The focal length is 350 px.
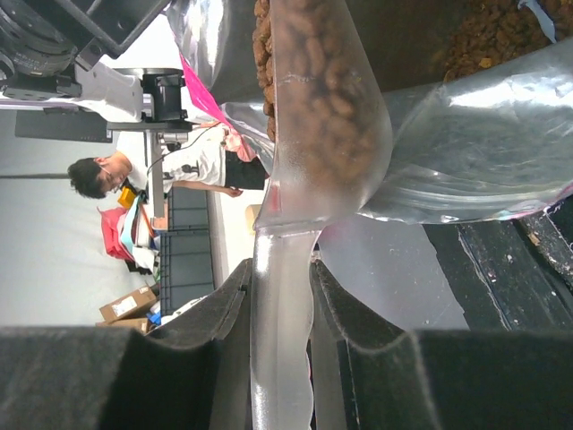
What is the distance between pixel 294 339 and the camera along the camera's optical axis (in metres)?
0.131

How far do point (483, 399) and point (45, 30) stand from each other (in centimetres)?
27.9

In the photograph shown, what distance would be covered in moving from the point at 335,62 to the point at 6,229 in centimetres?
339.3

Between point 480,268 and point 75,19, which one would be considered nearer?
point 75,19

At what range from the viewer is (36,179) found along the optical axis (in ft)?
9.877

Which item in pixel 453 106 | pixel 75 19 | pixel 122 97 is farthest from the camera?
pixel 122 97

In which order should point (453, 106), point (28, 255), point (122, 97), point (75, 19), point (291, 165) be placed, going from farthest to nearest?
point (28, 255), point (122, 97), point (75, 19), point (453, 106), point (291, 165)

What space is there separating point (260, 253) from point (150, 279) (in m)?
2.737

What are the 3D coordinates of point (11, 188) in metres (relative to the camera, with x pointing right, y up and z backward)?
(-2.314, 0.252, -2.910)

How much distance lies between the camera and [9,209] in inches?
110.31

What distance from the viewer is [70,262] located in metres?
2.640

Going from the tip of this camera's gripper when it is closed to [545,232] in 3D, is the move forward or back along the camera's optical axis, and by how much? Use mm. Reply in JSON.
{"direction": "forward", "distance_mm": 173}

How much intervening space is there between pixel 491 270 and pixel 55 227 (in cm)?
316.5

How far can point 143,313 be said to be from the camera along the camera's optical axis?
241.3 cm

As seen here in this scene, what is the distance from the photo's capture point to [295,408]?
0.135 metres

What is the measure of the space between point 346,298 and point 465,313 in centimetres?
38.6

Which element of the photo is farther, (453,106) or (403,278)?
(403,278)

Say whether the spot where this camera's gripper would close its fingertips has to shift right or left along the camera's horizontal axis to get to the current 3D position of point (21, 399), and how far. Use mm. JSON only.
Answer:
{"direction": "left", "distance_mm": 21}

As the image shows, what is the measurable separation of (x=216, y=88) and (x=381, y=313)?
0.524m

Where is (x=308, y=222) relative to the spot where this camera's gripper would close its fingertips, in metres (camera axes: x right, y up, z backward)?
(0.009, 0.018, 0.022)

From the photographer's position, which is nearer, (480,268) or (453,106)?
(453,106)

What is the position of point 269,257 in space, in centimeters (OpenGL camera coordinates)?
(-0.6, -1.4, -12.6)

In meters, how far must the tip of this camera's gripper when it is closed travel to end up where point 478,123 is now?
0.111

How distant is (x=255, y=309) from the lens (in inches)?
5.05

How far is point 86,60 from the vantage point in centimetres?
20.0

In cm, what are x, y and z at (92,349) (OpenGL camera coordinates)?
(-1.8, -1.2, -3.2)

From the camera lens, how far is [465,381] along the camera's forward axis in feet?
0.100
